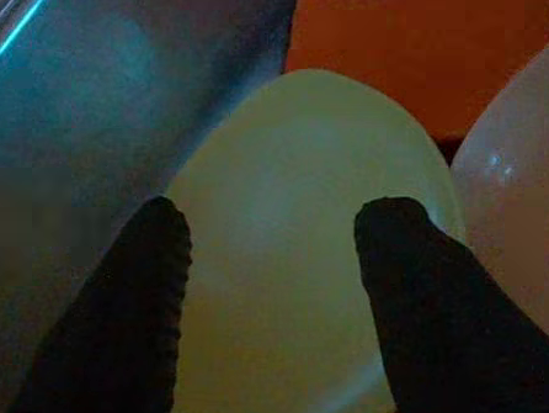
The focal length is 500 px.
<question>what is distance of the point at column 91, row 74 to the camera
Measure in metres. Format: JSON</question>
<answer>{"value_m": 0.296}</answer>
<question>I'd like to know the distance between the point at column 117, row 282 and the point at column 185, row 47. Measure in metres. Format: JSON</question>
<answer>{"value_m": 0.272}</answer>
<question>Can you measure the point at column 133, row 297 to the point at column 91, row 74 (metres)? Format: JSON</question>
<answer>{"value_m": 0.259}</answer>
